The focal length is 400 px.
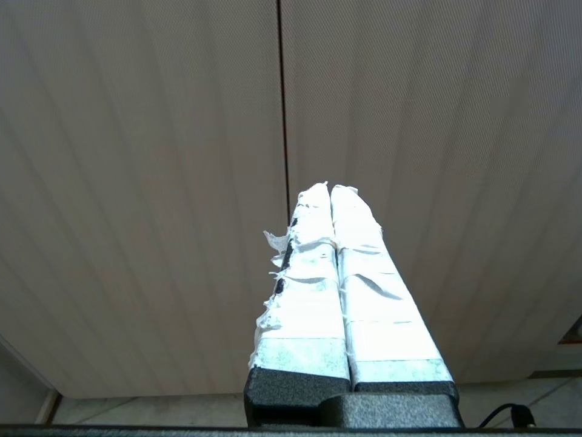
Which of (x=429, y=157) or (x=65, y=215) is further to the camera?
(x=65, y=215)

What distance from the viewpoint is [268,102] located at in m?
0.324

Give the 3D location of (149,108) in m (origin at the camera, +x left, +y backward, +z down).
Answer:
(0.116, -0.327, -0.090)

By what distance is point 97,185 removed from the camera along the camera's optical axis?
382 millimetres

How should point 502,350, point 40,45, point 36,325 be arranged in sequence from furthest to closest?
point 502,350 → point 36,325 → point 40,45

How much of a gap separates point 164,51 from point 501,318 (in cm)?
54.7

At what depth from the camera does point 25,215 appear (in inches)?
16.11

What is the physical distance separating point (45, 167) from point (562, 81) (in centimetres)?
45.7

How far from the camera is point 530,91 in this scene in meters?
0.322

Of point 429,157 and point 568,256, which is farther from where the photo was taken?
point 568,256

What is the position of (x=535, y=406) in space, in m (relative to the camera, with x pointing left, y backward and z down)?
(-0.458, -0.718, 0.352)

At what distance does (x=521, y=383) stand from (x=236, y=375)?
0.548 meters

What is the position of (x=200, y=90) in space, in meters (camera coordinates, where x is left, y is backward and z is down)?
(0.072, -0.316, -0.102)

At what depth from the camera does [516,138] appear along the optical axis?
1.154 ft

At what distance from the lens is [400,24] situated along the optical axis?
286 mm

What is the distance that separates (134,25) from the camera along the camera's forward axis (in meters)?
0.283

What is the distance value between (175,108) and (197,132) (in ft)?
0.088

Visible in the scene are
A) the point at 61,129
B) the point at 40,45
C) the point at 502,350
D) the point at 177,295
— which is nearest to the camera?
the point at 40,45

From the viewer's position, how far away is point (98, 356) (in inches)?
24.28

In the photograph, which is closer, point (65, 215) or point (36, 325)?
point (65, 215)

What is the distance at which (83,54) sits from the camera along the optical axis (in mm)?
298

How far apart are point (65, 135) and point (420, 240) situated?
1.209 feet

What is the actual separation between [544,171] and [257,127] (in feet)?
0.919
